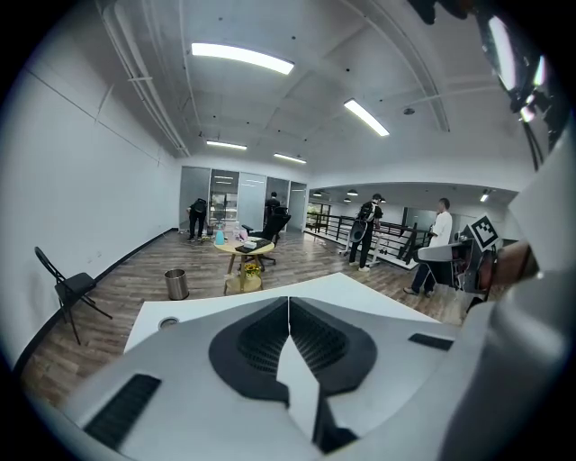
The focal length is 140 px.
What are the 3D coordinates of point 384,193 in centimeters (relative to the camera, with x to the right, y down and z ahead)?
(339.2, -136.0, 410.8)

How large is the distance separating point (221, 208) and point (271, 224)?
12.209 feet

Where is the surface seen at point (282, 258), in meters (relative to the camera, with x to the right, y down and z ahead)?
(-0.136, 0.597, 2.934)

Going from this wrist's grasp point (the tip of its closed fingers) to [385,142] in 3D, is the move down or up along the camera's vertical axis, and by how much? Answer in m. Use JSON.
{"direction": "up", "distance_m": 2.519}

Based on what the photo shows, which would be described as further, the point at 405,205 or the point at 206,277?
the point at 405,205

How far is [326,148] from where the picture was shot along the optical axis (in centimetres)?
477.3

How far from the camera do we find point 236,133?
13.376ft

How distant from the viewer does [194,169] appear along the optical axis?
4.183m

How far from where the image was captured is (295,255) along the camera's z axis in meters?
3.228

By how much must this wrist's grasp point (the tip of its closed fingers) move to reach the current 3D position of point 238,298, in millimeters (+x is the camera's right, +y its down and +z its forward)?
(-194, 195, 348)

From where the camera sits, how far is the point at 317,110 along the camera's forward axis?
2.823 m

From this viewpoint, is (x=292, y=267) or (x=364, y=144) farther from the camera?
(x=364, y=144)

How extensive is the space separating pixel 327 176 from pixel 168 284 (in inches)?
220.78

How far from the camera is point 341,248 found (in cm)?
425.2

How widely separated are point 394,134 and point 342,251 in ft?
11.681

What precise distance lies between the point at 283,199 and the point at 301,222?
4.593ft

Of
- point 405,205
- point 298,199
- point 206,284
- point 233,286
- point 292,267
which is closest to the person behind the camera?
point 233,286

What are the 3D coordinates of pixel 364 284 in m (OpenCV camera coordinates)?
(1.306, 0.895, 2.057)

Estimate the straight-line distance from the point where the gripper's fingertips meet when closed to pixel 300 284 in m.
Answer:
0.536

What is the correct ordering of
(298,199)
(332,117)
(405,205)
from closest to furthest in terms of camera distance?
(332,117) → (405,205) → (298,199)

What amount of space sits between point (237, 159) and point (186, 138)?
2.110 meters

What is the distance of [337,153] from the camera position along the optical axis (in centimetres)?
442.0

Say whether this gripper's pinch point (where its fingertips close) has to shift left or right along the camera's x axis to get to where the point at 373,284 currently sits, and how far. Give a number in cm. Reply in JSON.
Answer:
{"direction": "right", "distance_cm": 144.5}

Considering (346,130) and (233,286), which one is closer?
(233,286)

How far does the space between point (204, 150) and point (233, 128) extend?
1411 millimetres

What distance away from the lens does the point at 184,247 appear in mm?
2816

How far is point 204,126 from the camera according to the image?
343.2cm
